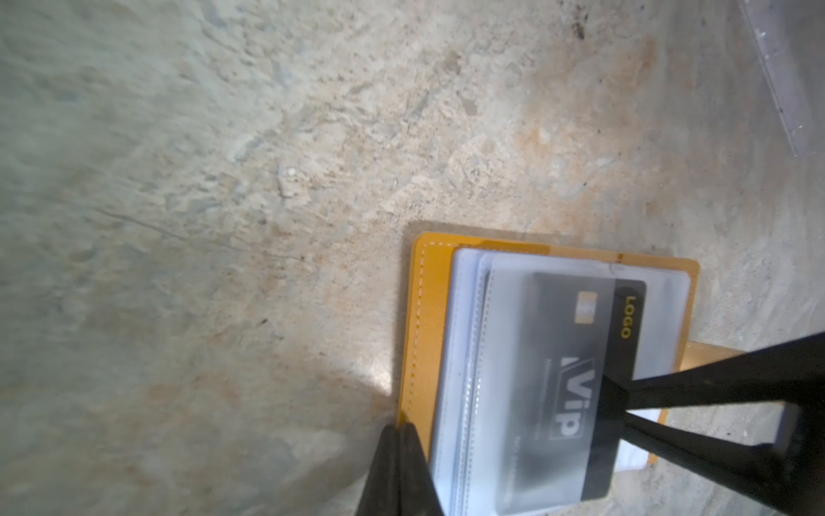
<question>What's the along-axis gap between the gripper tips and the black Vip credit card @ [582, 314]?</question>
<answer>24 mm along the approach axis.</answer>
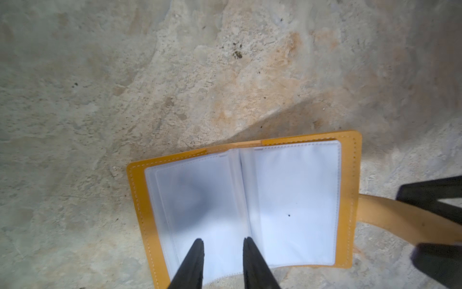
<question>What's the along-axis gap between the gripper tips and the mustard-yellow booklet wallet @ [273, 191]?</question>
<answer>38 mm along the approach axis.</answer>
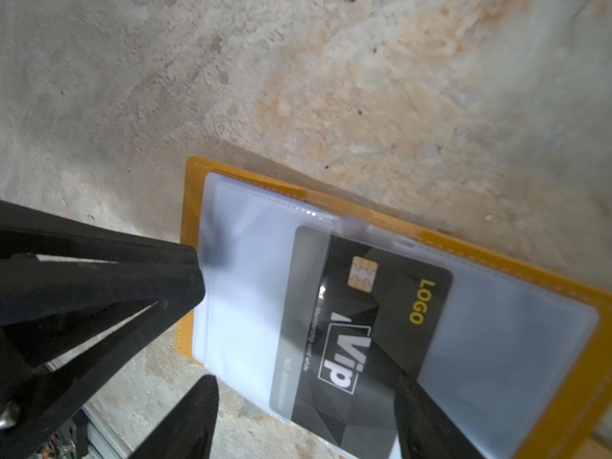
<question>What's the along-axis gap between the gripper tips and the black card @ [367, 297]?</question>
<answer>18 mm along the approach axis.</answer>
